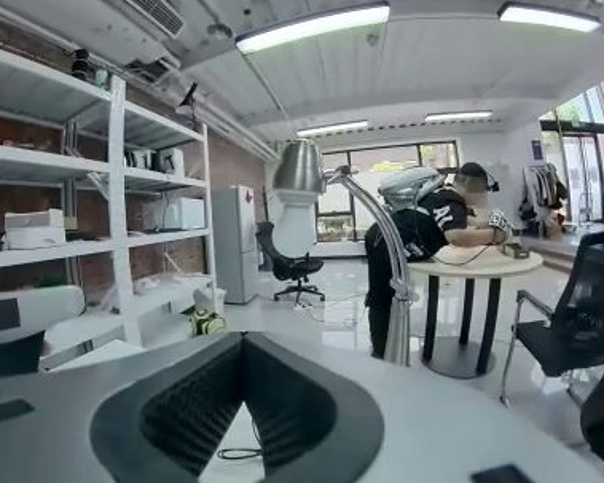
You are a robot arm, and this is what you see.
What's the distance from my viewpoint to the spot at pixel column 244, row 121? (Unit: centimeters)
384cm
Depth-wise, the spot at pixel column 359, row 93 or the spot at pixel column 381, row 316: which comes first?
the spot at pixel column 381, row 316
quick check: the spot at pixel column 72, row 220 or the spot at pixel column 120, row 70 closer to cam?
the spot at pixel column 72, row 220
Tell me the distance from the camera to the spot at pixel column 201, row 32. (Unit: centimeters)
159cm
